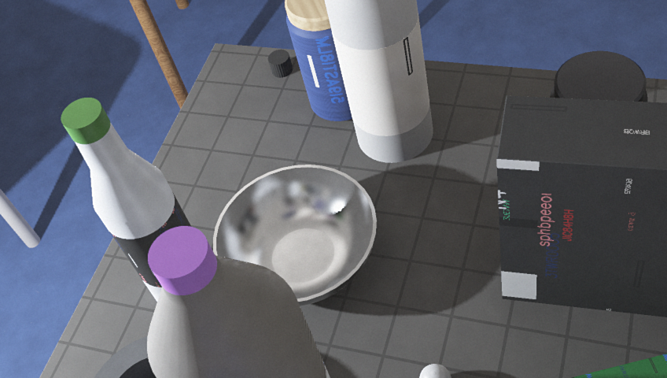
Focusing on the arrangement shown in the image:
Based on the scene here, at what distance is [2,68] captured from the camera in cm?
198.4

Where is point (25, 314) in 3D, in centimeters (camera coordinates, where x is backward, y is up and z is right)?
(-153.4, -23.0, -56.4)

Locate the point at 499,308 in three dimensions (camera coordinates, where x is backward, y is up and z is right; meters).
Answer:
(-0.701, -0.100, 0.139)

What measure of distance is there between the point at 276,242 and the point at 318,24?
203 mm

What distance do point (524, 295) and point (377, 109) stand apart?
209 mm

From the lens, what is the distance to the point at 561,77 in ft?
2.132

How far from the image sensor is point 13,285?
1580mm

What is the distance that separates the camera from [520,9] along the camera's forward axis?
5.875 feet

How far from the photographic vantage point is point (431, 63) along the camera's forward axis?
2.921 ft

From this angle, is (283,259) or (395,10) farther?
(283,259)

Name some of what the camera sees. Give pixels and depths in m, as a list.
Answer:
- cap (280, 63): 0.903 m
- bowl (300, 228): 0.783 m

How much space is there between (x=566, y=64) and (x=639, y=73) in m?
0.054

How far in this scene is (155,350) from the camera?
1.468 feet

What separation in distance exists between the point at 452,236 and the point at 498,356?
0.123 meters

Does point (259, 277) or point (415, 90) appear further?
point (415, 90)

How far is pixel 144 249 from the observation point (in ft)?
2.229

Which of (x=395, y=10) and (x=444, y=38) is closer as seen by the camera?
(x=395, y=10)

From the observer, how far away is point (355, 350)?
27.59 inches
